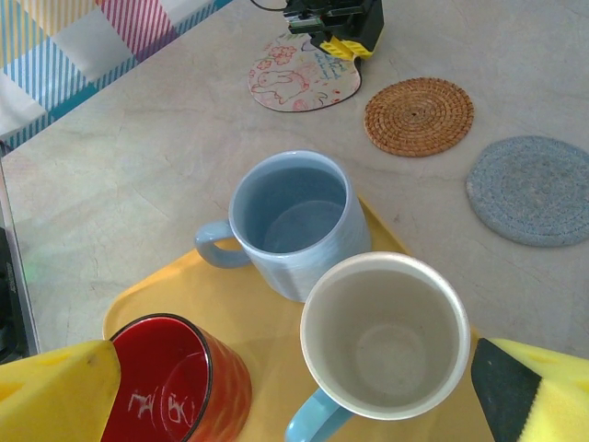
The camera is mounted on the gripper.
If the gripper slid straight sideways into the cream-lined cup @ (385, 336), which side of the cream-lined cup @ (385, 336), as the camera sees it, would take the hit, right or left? left
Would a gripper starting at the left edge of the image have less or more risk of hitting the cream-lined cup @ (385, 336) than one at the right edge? less
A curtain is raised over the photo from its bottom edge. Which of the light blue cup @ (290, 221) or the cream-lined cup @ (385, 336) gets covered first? the cream-lined cup
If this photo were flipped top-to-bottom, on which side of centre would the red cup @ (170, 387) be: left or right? left
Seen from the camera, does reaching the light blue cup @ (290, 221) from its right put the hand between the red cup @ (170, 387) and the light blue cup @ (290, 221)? no
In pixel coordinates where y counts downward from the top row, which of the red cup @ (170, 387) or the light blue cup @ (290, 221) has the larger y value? the red cup
